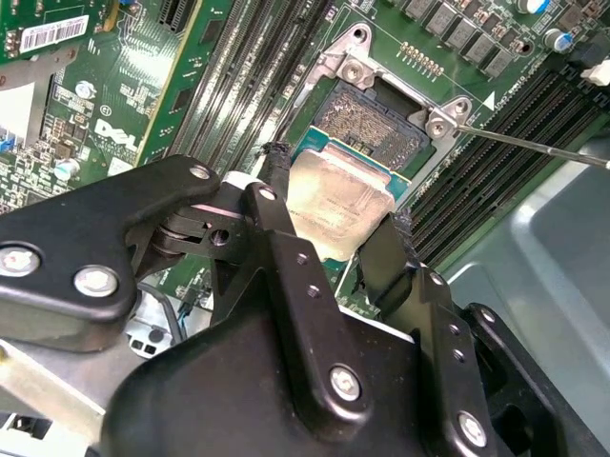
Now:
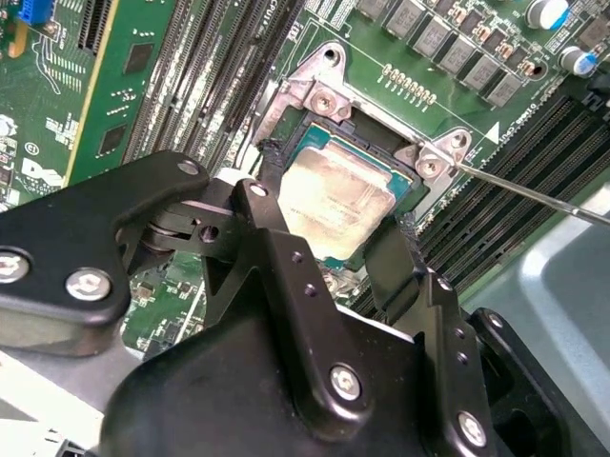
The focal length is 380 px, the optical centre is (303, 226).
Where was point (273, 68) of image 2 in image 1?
[312, 43]
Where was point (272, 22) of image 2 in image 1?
[314, 5]
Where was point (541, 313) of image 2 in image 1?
[528, 254]
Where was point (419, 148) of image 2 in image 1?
[429, 112]
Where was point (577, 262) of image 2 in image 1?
[558, 212]
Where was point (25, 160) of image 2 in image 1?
[98, 120]
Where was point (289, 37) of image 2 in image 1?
[326, 18]
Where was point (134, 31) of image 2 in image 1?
[212, 10]
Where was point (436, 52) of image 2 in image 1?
[444, 32]
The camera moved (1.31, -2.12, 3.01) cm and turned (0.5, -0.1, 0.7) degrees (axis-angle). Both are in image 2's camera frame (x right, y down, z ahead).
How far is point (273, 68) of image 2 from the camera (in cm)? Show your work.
Same point in image 1: (312, 43)
Lens distortion: small
Without the rotation = (312, 43) rotated by (-0.5, 0.1, -0.7) degrees = (310, 47)
Disparity in x = 310 - 273 = 37 px
Pixels from centre = 310 - 303 = 7 px
Depth = (focal length × move right - pixels from centre × move ahead) / disparity = (380 × 1.31 - 7 × 3.01) / 37 = (497.8 - 21.07) / 37 = 476.73 / 37 = 12.9 cm
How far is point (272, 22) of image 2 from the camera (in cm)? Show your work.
Same point in image 1: (314, 5)
Lens distortion: small
Without the rotation = (314, 5) rotated by (-0.5, 0.1, -0.7) degrees = (312, 9)
Disparity in x = 312 - 272 = 40 px
Pixels from centre = 312 - 303 = 9 px
Depth = (focal length × move right - pixels from centre × move ahead) / disparity = (380 × 1.31 - 9 × 3.01) / 40 = (497.8 - 27.09) / 40 = 470.71 / 40 = 11.8 cm
